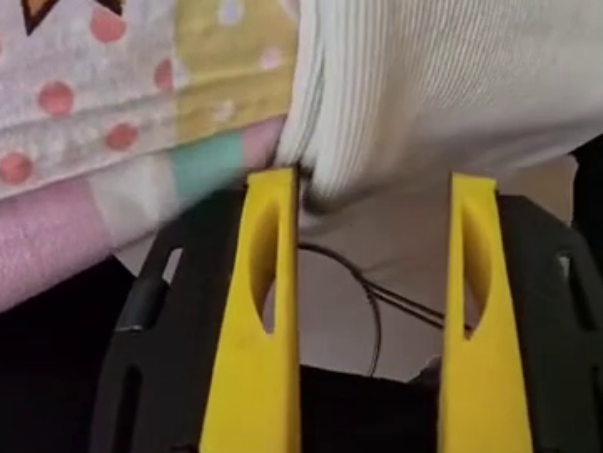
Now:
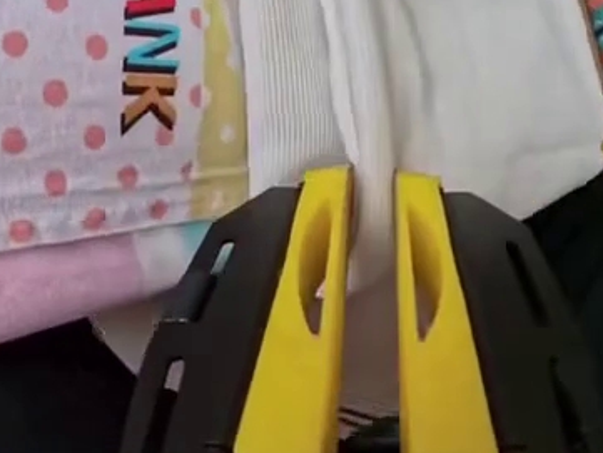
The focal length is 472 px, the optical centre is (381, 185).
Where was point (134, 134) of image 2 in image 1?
[51, 30]
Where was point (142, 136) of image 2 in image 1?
[67, 30]
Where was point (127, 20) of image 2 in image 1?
out of view
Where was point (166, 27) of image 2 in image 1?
out of view
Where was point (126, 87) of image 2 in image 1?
out of view
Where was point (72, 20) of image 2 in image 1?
out of view
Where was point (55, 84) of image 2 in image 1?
out of view
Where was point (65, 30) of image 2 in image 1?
out of view
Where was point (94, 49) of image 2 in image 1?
out of view
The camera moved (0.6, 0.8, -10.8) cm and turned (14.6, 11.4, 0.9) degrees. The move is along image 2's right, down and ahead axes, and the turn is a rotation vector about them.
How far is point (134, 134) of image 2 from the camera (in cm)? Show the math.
In image 1: (51, 30)
Lens distortion: too large to triangulate
Depth by eye ≈ 19.9 cm
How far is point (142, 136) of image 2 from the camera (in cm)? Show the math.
In image 1: (67, 30)
Lens distortion: too large to triangulate
Depth by eye ≈ 20.2 cm
